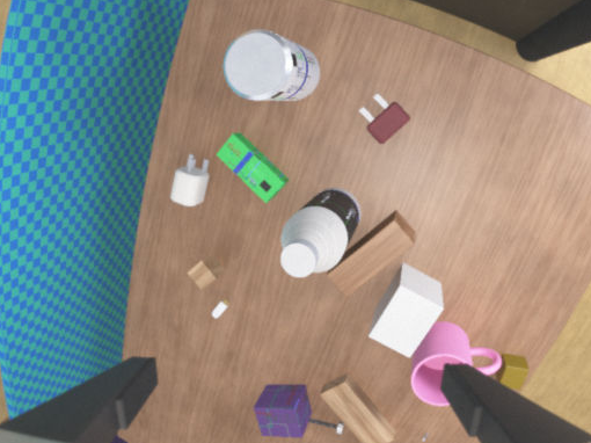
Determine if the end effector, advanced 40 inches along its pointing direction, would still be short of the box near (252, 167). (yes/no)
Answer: No
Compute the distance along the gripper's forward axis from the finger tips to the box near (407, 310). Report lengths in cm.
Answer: Approx. 30.3 centimetres.
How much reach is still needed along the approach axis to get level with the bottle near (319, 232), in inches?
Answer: Looks like 9.6 inches.
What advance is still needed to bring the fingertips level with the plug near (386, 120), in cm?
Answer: 32.8 centimetres more.
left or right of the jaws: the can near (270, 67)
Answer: Going by the photo, left.
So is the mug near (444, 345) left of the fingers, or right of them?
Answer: I'm going with right.
